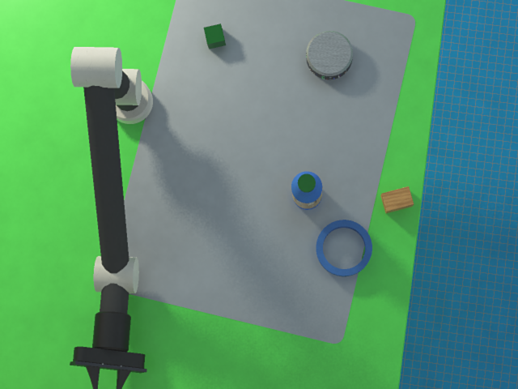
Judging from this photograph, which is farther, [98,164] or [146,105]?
[146,105]

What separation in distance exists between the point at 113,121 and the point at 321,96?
43.5 cm

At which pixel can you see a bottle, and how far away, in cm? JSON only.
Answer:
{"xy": [307, 190], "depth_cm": 178.2}

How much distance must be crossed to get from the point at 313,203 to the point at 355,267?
138mm

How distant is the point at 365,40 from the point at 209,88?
0.989ft

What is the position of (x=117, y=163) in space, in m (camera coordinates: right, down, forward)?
(-0.231, -0.051, 1.745)

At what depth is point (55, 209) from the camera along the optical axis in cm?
195.7

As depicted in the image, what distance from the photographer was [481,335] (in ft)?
8.397

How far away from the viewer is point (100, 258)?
1.864 meters

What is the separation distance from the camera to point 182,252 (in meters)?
1.933

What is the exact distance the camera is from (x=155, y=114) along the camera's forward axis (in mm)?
1971

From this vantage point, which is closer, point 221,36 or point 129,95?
point 129,95

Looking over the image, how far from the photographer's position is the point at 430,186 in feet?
8.577

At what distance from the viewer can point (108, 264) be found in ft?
6.029

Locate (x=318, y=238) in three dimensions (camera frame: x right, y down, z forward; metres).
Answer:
(0.106, 0.078, 1.900)

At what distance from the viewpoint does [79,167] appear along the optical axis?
6.448 feet

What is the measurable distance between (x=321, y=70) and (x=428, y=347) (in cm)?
91.2

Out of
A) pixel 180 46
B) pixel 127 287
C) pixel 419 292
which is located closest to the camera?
pixel 127 287
